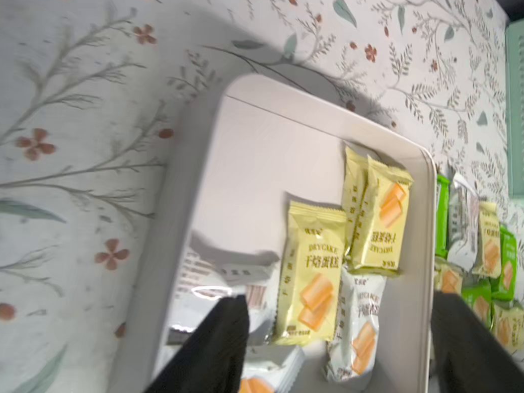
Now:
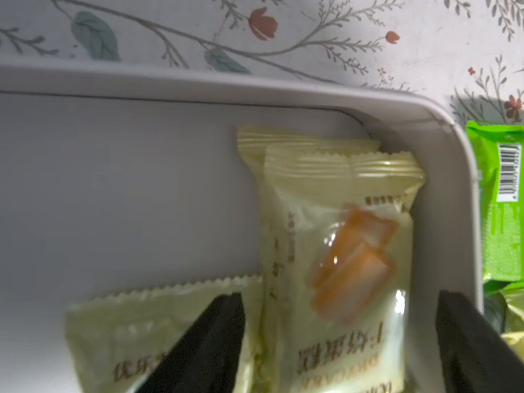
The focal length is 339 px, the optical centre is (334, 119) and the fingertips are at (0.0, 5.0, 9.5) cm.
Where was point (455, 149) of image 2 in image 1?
[429, 172]
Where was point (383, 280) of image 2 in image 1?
[400, 214]
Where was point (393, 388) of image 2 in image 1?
[395, 265]
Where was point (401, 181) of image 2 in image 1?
[407, 180]
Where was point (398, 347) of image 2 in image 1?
[399, 249]
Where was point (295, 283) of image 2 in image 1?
[375, 204]
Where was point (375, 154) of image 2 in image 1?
[397, 168]
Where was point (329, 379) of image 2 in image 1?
[377, 249]
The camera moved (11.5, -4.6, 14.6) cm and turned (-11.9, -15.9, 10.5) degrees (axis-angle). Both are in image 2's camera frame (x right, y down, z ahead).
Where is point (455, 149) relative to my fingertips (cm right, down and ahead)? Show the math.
Match in image 1: (429, 172)
Lens distortion: small
With the camera's turn undone = (429, 172) rotated by (11.9, 15.9, -10.5) degrees = (544, 73)
Parallax in x = 544 - 455 = 89 px
Pixels from centre = 544 - 334 = 210 px
Depth = (focal length × move right - pixels from centre × move ahead) / parallax = (339 × 11.5 - 210 × 14.6) / 89 = (3898.5 - 3066) / 89 = 832.5 / 89 = 9.4 cm
Right of the camera = (x - centre x) × depth / focal length = (455 - 334) × 9.4 / 339 = 3.4 cm
Down from the camera = (y - centre y) × depth / focal length = (149 - 119) × 9.4 / 339 = 0.8 cm
Offset = (right, down, depth) - fingertips = (3.4, 0.8, 9.4) - (0.0, 5.0, 9.5) = (3.4, -4.2, -0.1) cm
Between the fingers? no
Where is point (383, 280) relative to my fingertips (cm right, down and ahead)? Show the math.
Match in image 1: (400, 214)
Lens distortion: small
With the camera's turn undone = (400, 214) rotated by (11.9, 15.9, -10.5) degrees = (513, 124)
Parallax in y = 124 - 280 = -156 px
Pixels from centre = 124 - 119 = 5 px
Depth = (focal length × move down - pixels from centre × move ahead) / parallax = (339 × (-4.6) - 5 × 14.6) / (-156) = (-1559.4 - 73) / (-156) = -1632.4 / (-156) = 10.5 cm
Right of the camera ≈ 1.5 cm
Down from the camera ≈ 4.6 cm
Offset = (right, down, depth) - fingertips = (1.5, 4.6, 10.5) - (0.0, 5.0, 9.5) = (1.5, -0.4, 1.0) cm
Between the fingers? maybe
